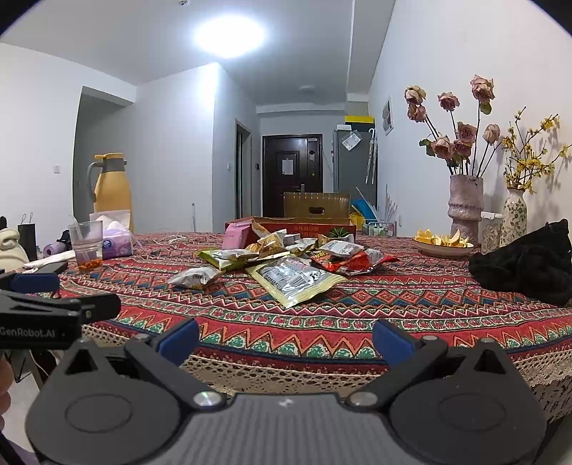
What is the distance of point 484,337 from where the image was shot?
210 millimetres

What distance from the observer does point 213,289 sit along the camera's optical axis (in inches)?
14.70

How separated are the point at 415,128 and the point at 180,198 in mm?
2659

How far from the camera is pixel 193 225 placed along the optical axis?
10.046 feet

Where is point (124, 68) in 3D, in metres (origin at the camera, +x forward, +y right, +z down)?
(2.220, -2.059, -2.392)

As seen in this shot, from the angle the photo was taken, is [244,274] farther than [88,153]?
No

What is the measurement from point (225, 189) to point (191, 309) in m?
3.28

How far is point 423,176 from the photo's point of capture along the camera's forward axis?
1439 millimetres

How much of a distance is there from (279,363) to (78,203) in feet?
15.56

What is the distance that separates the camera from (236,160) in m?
3.74

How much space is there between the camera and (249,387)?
20.4 centimetres

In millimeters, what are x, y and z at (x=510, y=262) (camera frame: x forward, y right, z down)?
(326, 370, 7)

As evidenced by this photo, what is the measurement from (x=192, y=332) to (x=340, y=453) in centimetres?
9.4

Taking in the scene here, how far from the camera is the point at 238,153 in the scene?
394.0 cm

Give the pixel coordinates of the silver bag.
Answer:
(295, 279)

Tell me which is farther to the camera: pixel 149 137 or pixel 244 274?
pixel 149 137

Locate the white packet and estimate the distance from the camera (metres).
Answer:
(195,277), 0.369 metres

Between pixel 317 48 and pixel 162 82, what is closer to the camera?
pixel 317 48

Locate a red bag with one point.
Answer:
(349, 261)

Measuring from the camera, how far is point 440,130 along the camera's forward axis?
1074 mm
